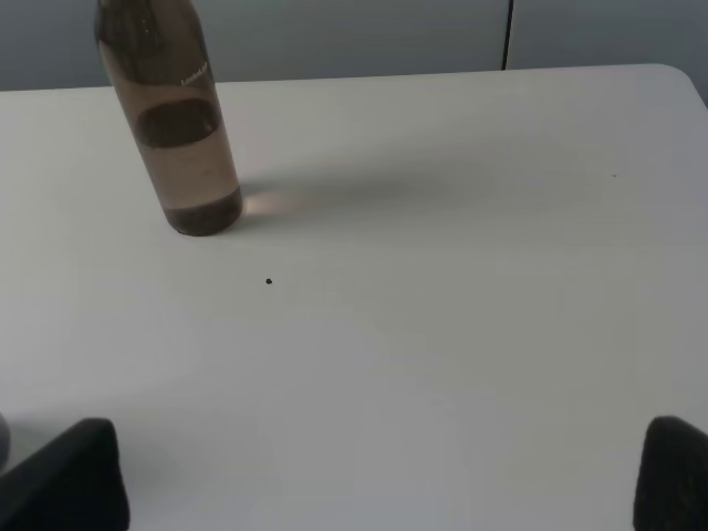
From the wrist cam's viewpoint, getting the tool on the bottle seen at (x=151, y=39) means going up.
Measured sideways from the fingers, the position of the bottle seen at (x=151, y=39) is 0.117 m left.
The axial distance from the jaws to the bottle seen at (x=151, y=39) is 0.340 m.
